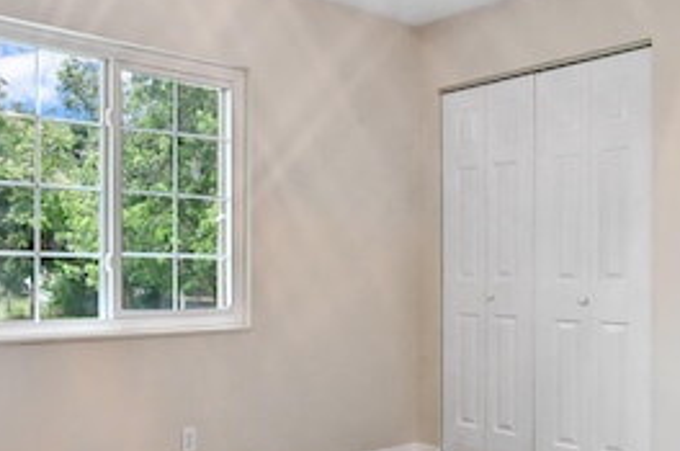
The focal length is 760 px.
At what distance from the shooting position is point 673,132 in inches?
140

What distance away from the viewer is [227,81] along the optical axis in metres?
3.88

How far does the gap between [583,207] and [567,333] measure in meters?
0.65

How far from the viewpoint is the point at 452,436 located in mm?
4439

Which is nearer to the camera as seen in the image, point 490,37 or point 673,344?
point 673,344

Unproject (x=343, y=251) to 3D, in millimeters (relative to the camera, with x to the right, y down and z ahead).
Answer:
(18, 156, 4291)

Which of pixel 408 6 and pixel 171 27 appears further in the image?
pixel 408 6

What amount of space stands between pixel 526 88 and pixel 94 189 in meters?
2.33

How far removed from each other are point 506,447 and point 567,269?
1049mm

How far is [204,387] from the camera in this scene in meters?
3.63

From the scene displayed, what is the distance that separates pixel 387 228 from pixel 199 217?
4.08 ft

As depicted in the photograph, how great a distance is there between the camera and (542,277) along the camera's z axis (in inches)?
160

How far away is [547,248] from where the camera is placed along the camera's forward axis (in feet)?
13.3

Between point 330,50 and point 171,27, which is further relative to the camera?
point 330,50

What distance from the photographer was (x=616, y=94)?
12.5 feet

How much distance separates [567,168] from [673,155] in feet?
1.82

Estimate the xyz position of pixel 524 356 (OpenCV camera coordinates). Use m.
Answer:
(1.00, 0.72, 4.12)

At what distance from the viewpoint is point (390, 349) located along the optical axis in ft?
14.7

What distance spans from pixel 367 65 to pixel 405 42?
1.22 feet

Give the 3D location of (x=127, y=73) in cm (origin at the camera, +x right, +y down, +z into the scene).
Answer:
(-99, -69, 354)

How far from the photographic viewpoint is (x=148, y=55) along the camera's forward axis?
3.58 m
